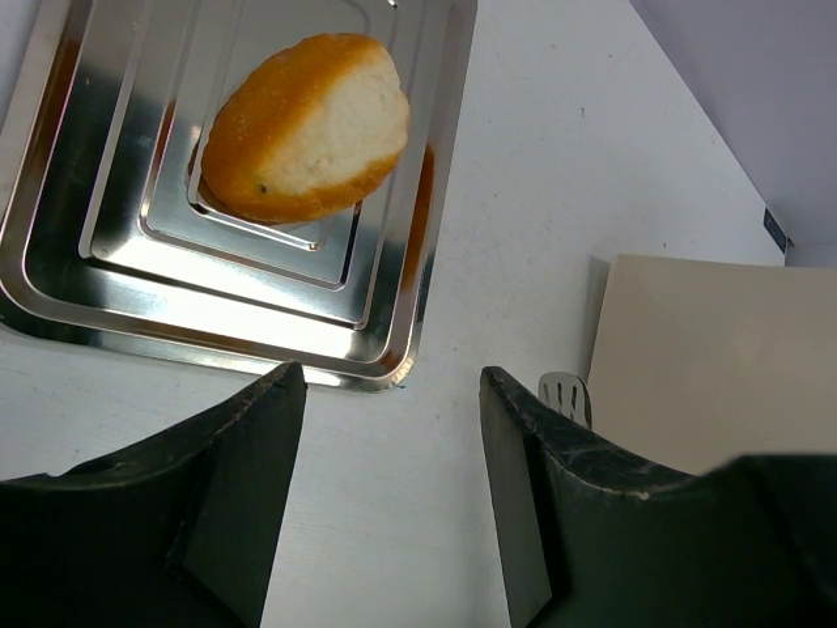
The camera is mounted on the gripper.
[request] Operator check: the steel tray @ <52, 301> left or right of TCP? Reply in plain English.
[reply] Pretty sure it's left.
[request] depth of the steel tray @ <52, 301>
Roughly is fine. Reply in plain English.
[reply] About 25 cm from the camera.
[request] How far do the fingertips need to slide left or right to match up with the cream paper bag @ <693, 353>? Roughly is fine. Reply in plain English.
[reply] Something like 25 cm to the right.
